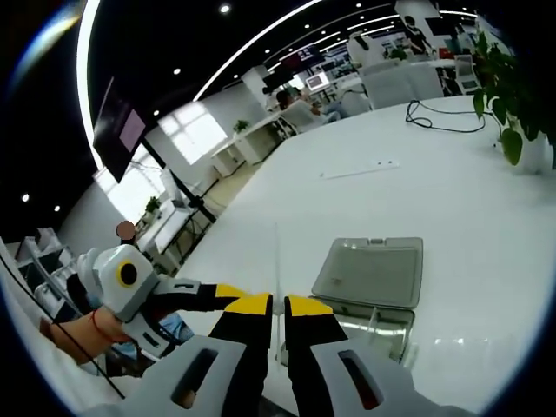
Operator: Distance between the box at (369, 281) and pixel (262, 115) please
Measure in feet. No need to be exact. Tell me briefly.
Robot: Approximately 23 ft.
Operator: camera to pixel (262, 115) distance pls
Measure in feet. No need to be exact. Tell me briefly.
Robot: 20 ft.
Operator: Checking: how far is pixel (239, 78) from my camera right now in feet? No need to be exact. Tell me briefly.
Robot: Approximately 17 ft.
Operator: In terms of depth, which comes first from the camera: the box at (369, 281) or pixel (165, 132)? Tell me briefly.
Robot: The box at (369, 281), I think.
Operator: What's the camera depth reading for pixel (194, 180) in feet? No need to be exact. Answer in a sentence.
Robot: The depth is 15 ft.
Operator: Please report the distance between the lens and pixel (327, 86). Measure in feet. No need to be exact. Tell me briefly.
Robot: Estimated at 7 ft.
